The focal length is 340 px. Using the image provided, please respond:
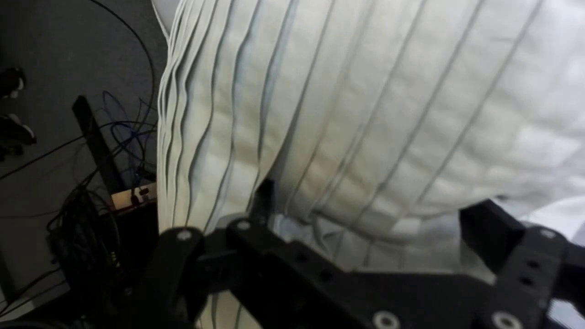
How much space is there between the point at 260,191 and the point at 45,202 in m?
2.15

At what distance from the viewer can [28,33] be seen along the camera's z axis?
4.911ft

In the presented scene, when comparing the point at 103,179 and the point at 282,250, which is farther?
the point at 103,179

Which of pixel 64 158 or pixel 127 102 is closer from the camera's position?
pixel 127 102

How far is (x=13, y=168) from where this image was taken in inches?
77.70

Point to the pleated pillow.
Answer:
[357, 92]

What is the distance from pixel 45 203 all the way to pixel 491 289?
2.24 metres

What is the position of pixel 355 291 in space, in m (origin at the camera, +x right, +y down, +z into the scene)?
(0.014, 0.029, 0.076)

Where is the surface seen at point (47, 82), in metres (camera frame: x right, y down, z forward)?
(-1.122, -0.375, 1.521)

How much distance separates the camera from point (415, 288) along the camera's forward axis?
89mm

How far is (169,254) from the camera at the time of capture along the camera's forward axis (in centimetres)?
9.8

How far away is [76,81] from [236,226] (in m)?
1.60

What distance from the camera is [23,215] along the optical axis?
202.2 cm

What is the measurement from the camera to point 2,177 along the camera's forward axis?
2059 mm

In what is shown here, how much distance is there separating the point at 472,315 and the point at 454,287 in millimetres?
10

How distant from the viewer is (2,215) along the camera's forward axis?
218.7cm

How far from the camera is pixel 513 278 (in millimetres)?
85
